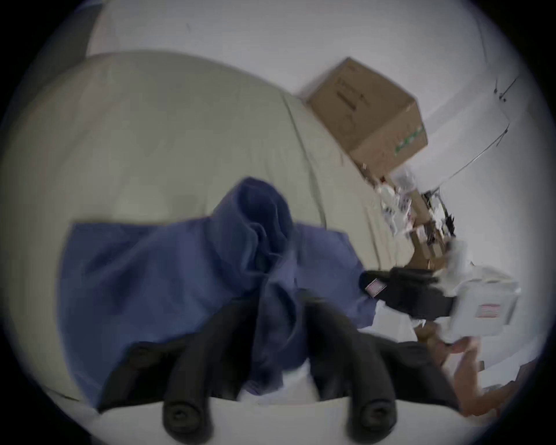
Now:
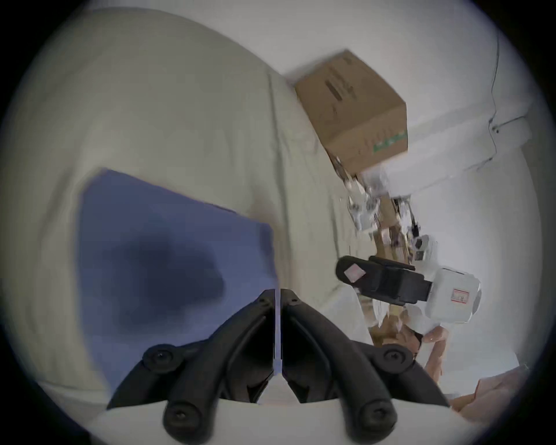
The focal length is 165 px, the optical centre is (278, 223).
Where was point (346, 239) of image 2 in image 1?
[384, 243]
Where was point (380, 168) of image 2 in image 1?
[405, 166]
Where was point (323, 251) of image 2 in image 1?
[365, 260]
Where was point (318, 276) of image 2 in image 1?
hidden
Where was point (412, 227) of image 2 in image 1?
[446, 219]
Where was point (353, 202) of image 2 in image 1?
[385, 206]
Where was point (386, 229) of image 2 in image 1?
[420, 227]
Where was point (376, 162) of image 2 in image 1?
[400, 162]
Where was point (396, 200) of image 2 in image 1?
[426, 195]
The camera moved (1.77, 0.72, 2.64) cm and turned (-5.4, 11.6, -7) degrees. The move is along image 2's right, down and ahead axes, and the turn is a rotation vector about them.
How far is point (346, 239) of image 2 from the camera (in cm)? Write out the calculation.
In image 1: (384, 243)
Lens distortion: too large to triangulate
Depth ≈ 54.0 cm
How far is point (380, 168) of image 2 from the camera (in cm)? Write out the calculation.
In image 1: (405, 166)
Lens distortion: too large to triangulate
Depth ≈ 118.9 cm
